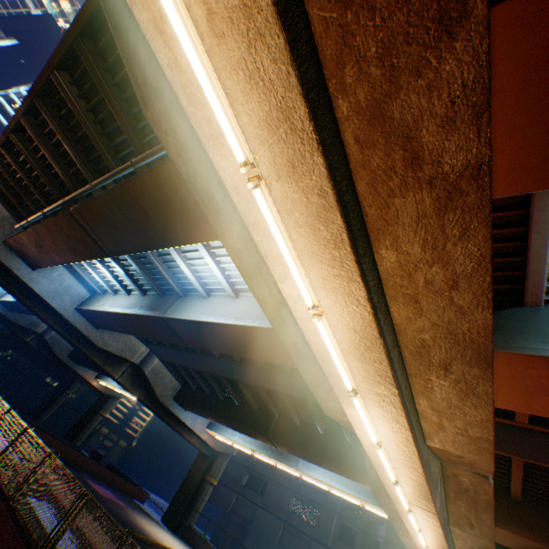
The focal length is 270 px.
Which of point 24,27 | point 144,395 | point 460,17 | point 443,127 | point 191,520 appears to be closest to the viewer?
point 460,17

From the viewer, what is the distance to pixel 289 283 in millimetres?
4582

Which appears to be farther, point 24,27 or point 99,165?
point 24,27

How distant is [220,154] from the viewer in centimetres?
352

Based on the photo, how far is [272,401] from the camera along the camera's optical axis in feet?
60.0

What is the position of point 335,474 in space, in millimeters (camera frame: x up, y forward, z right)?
(-14103, 19328, 4319)

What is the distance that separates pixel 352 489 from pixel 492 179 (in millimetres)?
21502

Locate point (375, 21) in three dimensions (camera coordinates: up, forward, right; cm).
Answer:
(235, 255, 94)

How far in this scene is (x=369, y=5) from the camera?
250cm

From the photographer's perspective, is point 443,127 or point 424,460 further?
point 424,460

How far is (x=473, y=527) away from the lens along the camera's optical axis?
10.2 meters

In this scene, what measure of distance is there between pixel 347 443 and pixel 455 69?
1753cm

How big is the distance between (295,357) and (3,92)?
221ft

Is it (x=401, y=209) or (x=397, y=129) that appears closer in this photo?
(x=397, y=129)

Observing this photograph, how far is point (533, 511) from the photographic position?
1090 centimetres

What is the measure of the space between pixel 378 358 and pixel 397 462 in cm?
478

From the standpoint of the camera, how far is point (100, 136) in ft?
28.8

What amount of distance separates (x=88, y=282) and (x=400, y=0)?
22000 millimetres

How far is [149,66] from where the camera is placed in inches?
157

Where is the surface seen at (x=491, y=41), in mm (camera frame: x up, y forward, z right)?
(2433, 2867, 2271)

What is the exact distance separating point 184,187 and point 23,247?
1455 centimetres

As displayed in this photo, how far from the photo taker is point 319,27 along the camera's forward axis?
2752 millimetres

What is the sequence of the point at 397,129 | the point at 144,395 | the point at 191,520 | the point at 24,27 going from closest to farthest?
1. the point at 397,129
2. the point at 144,395
3. the point at 191,520
4. the point at 24,27
